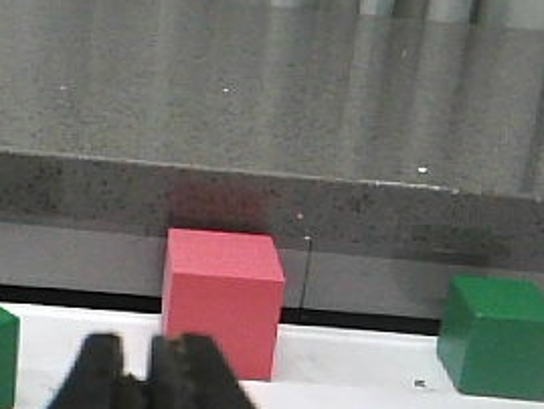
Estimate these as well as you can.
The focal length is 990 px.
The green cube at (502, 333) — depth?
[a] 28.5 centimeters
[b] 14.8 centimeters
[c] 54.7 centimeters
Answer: [c]
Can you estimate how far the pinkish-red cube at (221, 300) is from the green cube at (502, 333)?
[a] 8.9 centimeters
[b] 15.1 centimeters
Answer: [b]
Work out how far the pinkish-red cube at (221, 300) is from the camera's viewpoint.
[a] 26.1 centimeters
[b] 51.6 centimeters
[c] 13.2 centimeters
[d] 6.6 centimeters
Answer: [b]
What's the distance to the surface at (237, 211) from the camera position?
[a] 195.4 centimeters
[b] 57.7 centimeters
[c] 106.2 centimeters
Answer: [b]
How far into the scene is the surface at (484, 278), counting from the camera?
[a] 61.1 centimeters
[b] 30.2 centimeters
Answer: [a]
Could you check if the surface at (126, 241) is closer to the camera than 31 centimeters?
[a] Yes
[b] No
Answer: [b]
